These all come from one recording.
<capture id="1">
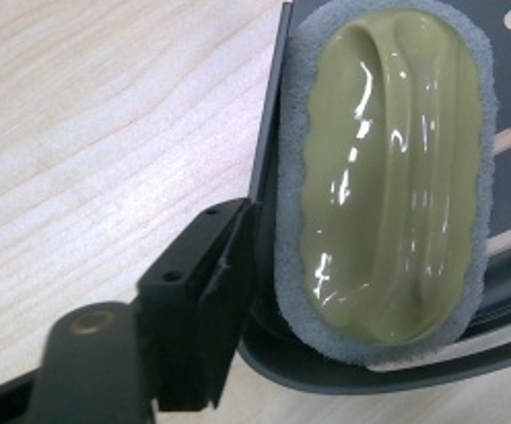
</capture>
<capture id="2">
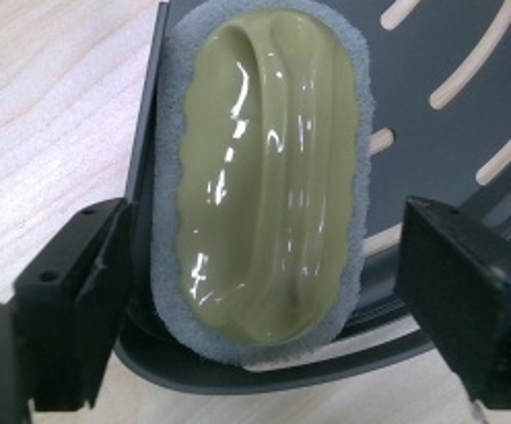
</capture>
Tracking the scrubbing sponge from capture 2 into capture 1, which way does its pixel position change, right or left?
right
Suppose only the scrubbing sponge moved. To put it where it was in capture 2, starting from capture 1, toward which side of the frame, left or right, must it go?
left
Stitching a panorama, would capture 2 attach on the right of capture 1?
yes
